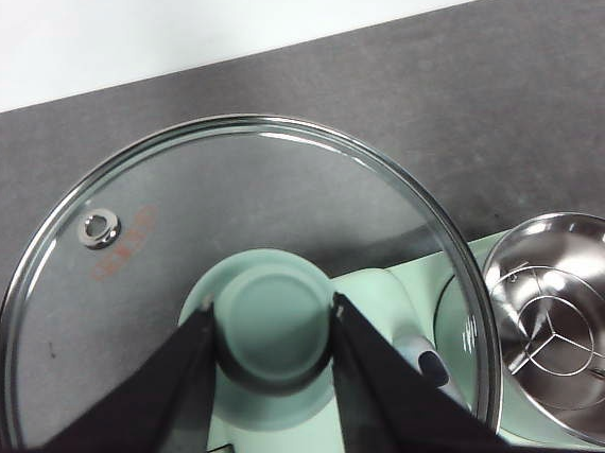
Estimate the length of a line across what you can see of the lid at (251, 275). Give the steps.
Real size ≈ 14.8 cm
Endpoints: (9, 286), (476, 266)
Apparent size = sqrt((476 - 9)^2 + (286 - 266)^2) = 467 px
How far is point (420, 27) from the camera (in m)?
0.625
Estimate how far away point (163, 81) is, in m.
0.581
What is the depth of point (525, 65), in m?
0.600
